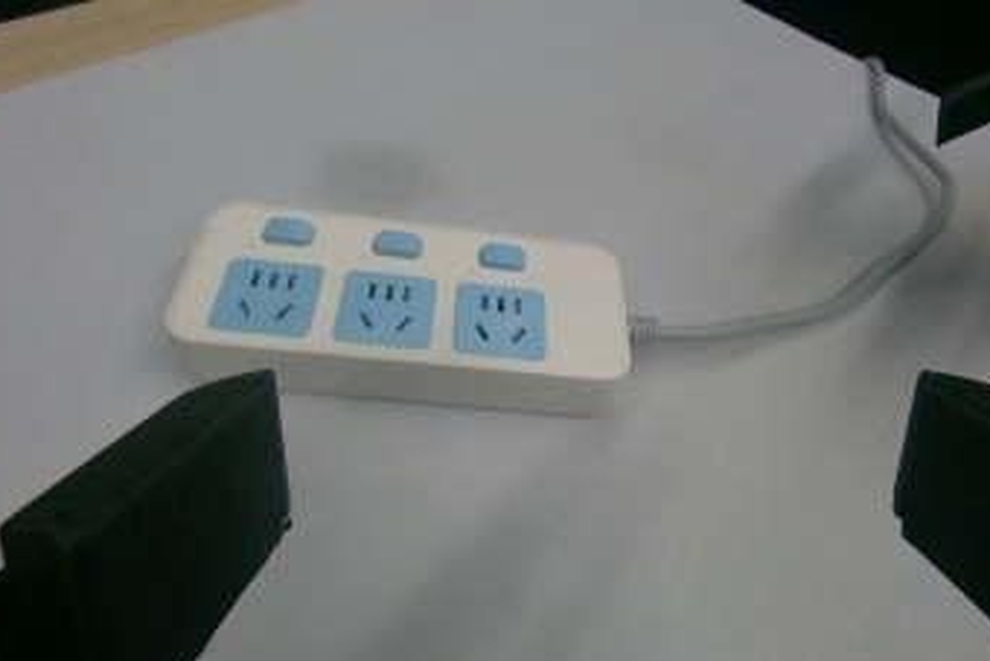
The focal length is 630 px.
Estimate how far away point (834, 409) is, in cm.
28.0
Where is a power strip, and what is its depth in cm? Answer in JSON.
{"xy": [388, 310], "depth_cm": 23.4}
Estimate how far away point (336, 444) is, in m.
0.23
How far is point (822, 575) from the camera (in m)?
0.23
